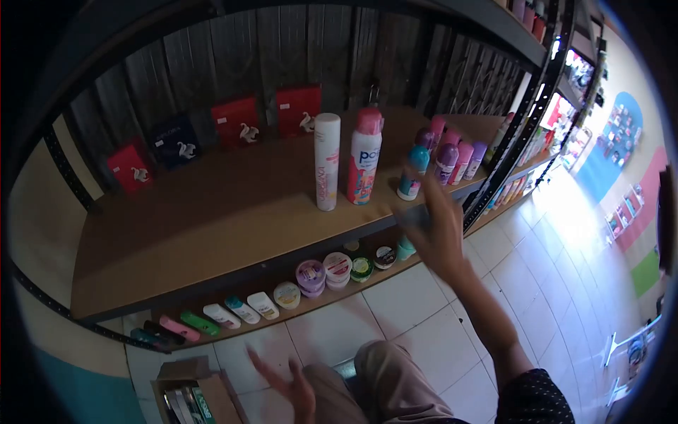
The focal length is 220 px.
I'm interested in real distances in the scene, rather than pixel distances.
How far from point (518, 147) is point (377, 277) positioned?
628mm

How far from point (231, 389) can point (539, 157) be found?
167.8cm

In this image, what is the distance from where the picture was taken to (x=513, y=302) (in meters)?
0.721

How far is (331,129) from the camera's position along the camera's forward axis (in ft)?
0.845

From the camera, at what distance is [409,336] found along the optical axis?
66.6 cm

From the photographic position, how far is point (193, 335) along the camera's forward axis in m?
0.506

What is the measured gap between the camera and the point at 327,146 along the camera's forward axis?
0.894 feet

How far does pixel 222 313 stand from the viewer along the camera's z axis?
1.652 feet

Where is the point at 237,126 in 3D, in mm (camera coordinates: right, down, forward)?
(-236, -211, 423)

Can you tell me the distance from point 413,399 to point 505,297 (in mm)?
690

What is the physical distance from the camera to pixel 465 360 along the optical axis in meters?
0.550

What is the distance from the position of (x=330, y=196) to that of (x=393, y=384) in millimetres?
502

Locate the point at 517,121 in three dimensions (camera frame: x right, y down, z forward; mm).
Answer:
(417, -231, 345)

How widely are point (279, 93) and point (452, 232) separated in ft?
1.919

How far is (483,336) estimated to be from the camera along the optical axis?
23.9 cm

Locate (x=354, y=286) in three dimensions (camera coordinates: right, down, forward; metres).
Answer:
(0.045, 0.223, 0.697)

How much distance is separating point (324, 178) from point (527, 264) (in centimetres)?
120.7

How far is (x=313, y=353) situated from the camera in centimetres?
63.4
